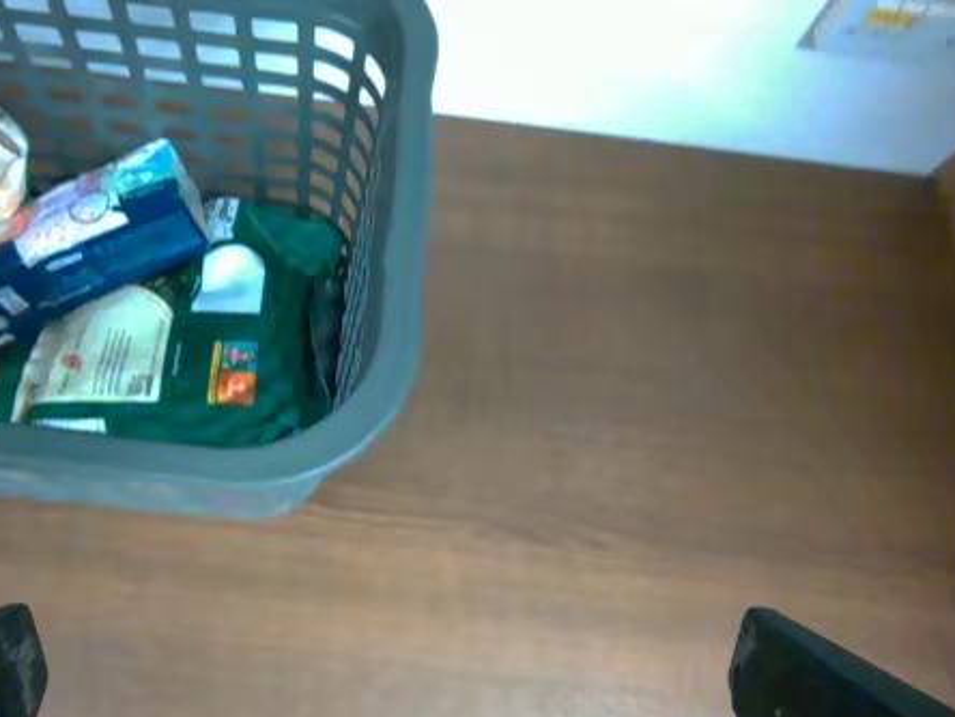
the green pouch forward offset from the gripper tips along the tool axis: 13.2 inches
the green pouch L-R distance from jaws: left: 5.5 inches
